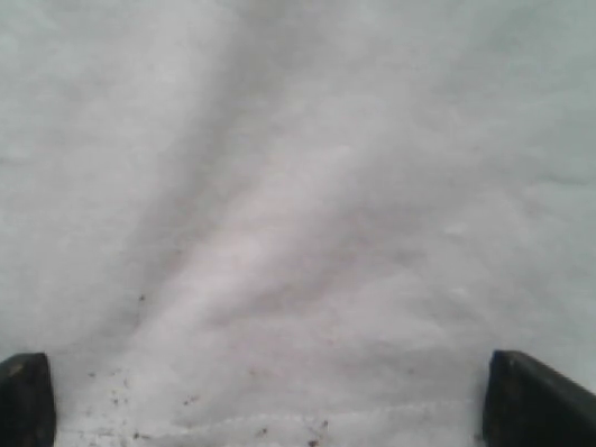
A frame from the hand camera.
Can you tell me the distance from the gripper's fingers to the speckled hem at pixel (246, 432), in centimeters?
1.0 centimeters
